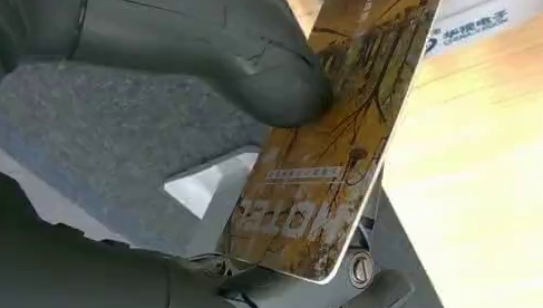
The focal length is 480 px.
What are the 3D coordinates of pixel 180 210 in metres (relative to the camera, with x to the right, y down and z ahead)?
(-0.282, 0.178, 1.537)

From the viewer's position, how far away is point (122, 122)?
127.5cm

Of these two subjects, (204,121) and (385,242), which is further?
(385,242)

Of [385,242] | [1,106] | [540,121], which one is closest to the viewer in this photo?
[540,121]

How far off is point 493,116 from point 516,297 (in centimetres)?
21.0

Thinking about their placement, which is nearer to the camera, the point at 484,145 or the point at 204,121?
the point at 484,145

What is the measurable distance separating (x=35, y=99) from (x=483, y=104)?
3.986ft

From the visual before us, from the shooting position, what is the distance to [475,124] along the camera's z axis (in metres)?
0.25

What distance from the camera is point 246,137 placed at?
129.8cm

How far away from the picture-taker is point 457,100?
9.38 inches

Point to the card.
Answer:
(339,112)

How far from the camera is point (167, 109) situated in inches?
48.79

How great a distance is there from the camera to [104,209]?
1.54 metres

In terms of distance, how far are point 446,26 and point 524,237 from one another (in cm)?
20.9

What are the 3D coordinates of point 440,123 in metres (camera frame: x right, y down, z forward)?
(0.090, -0.016, 0.249)

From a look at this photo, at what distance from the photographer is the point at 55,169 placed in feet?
4.66

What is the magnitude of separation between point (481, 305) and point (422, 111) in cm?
23.1

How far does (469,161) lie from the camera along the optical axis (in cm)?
26.8
